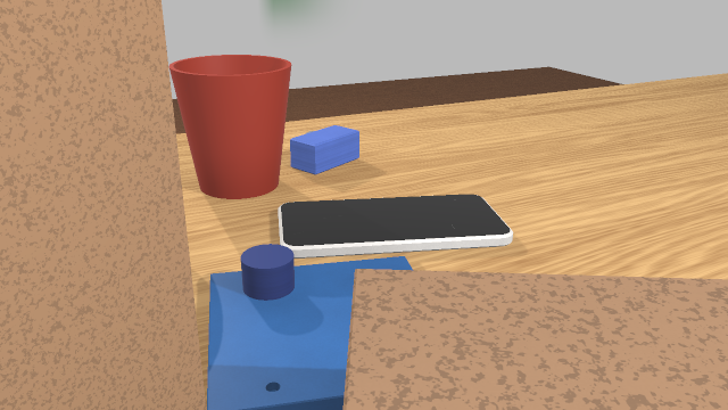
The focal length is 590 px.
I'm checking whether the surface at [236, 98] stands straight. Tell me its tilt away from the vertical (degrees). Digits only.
8

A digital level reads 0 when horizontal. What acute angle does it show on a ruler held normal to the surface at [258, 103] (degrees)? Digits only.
8

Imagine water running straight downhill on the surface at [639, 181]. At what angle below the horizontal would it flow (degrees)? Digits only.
0

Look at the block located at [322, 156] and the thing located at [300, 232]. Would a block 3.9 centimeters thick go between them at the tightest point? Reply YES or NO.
YES

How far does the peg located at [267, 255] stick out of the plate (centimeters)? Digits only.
1.8

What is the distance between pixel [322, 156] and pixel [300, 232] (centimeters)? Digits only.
12.8

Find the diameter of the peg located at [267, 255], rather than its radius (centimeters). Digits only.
2.6

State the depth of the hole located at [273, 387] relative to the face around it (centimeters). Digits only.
0.4

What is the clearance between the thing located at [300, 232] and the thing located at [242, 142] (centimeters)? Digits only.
3.6

